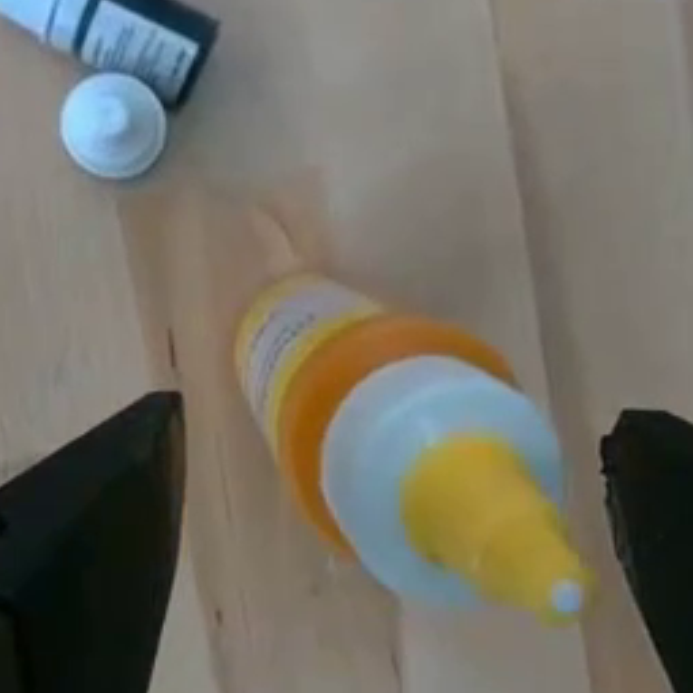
Tell me if the white cap at <115, 115> would slide into a 4cm opening without touching the sides.
yes

What's the length of the vector from the yellow-labelled bottle at <406, 428> to the white cap at <115, 115>?
about 7.5cm

Identify whichever of the yellow-labelled bottle at <406, 428> and the white cap at <115, 115> lies farther from the camera.
the white cap

